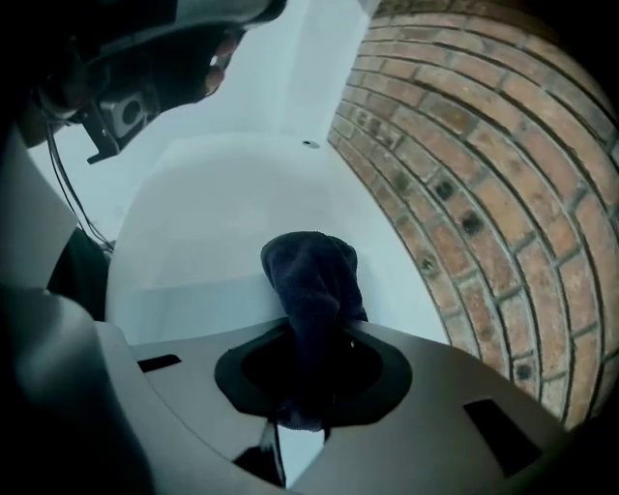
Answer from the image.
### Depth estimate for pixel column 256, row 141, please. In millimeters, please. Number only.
412

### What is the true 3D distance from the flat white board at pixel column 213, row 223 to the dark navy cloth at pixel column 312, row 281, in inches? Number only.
8.9

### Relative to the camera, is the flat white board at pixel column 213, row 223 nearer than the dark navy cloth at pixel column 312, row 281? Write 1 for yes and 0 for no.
0

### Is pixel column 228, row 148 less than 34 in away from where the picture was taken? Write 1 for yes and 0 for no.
1

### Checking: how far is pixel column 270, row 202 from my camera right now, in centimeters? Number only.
28.0

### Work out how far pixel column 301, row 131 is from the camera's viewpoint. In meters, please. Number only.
0.503

